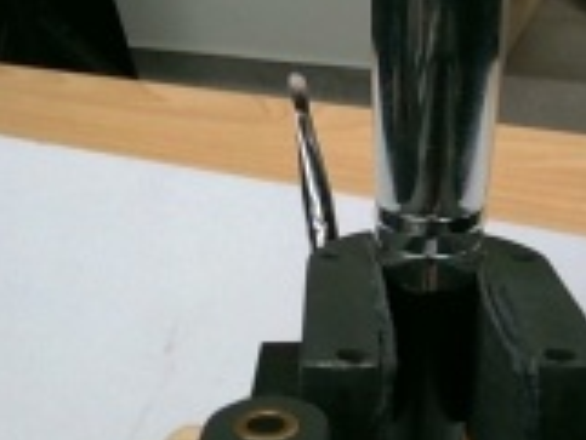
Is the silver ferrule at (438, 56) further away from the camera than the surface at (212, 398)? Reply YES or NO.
NO
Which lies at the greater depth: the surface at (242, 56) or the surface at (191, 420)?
the surface at (242, 56)
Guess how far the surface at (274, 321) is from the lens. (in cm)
27.9 cm
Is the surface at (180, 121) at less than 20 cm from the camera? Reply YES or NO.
NO
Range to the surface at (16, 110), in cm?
49.1 cm
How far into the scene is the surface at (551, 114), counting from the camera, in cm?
146.2 cm
